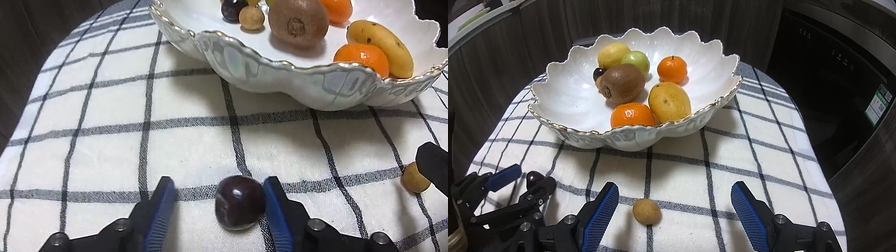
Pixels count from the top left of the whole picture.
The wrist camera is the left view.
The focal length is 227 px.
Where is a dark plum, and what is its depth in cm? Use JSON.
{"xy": [240, 202], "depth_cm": 10.0}
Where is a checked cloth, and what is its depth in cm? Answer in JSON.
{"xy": [110, 132], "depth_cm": 15.5}
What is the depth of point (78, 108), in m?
0.17
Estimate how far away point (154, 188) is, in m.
0.13
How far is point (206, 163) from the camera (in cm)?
13.7
